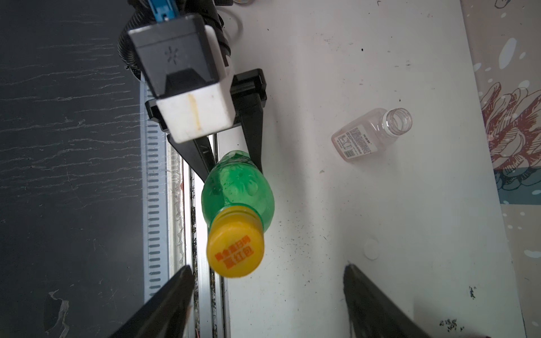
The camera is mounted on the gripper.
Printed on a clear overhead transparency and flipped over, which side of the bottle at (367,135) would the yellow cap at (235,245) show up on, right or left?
Right
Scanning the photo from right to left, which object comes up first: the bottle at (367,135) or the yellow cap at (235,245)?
The bottle
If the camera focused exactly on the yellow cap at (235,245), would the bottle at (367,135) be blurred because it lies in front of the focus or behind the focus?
Behind the focus
